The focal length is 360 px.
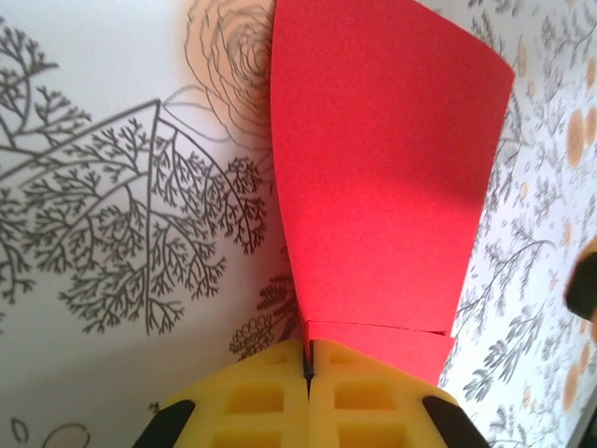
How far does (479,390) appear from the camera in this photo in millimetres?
185

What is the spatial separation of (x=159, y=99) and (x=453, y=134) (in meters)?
0.105

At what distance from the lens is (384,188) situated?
0.117m

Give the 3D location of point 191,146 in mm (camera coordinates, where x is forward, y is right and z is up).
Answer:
(79, -24, 17)

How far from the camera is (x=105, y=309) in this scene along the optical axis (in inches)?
2.77

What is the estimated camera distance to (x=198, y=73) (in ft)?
0.257

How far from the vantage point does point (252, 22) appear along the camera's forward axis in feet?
0.281

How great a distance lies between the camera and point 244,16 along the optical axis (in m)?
0.084

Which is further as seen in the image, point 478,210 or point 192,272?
point 478,210

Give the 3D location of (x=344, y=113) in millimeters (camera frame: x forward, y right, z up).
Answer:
(104, 12, 32)

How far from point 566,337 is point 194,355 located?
1.017 feet

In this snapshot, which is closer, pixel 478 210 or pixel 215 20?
pixel 215 20

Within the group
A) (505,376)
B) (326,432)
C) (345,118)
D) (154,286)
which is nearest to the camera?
(326,432)

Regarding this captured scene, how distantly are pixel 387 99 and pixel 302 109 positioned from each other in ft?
0.106

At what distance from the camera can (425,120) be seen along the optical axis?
12.4 centimetres

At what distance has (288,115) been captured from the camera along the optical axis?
0.308 ft

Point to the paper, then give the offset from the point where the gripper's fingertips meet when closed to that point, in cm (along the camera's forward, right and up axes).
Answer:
(382, 169), offset (2.2, 2.4, 5.2)

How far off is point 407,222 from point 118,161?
0.091 meters
